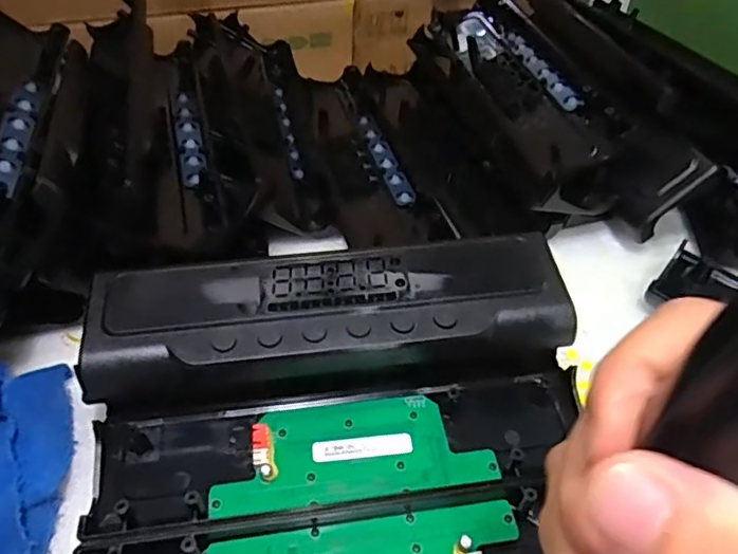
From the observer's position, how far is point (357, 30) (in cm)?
108.6

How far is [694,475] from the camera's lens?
0.347ft

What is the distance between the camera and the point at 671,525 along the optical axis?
0.102 meters

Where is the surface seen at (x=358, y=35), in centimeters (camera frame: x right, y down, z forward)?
(-1.8, -42.2, 109.3)

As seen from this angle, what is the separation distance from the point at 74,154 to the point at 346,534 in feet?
0.835

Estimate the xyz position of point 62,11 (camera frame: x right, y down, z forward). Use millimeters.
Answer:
(-452, -393, 924)

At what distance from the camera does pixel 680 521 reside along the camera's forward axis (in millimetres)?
102

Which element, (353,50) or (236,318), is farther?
(353,50)

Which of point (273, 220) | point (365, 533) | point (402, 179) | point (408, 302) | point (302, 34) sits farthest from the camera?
point (302, 34)

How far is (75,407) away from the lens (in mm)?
330

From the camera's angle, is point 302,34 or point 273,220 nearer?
point 273,220

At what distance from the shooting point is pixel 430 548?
279mm

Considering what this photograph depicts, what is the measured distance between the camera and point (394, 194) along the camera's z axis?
1.517 ft

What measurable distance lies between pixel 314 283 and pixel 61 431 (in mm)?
150

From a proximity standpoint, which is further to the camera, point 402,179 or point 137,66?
point 402,179

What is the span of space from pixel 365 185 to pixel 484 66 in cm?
15.2

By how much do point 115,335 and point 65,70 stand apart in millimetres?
243

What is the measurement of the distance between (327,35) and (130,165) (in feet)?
2.584

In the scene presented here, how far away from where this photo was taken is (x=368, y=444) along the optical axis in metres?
0.313

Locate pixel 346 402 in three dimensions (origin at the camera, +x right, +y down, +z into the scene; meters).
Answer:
(-0.012, 0.066, 0.331)

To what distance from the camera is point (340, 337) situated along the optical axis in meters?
0.305

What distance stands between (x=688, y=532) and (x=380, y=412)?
0.754 feet

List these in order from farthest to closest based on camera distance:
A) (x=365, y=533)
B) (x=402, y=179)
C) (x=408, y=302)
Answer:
1. (x=402, y=179)
2. (x=408, y=302)
3. (x=365, y=533)
